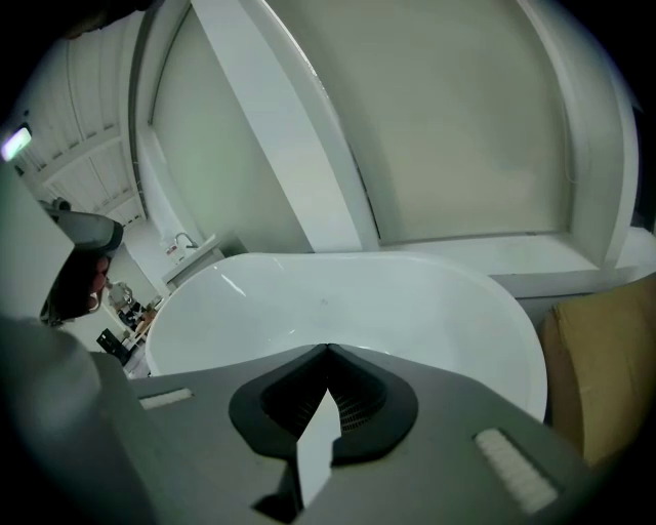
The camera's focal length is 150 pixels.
**what is distance of the tub basin at x=411, y=296 to the camera
(Unit: centimetres)**
44

**Tell which is farther away: the spot at x=264, y=195 or the spot at x=210, y=245.**
spot at x=210, y=245

**Compute the norm of the vector from the spot at x=210, y=245 to the tub basin at x=411, y=296. (Unit: centimetres)**
134

**Looking at this photo, what's the depth of the spot at x=405, y=326 in centimetres?**
49

**how far away is the spot at x=209, y=348 from the camera in this shot
(Unit: centimetres)**
70

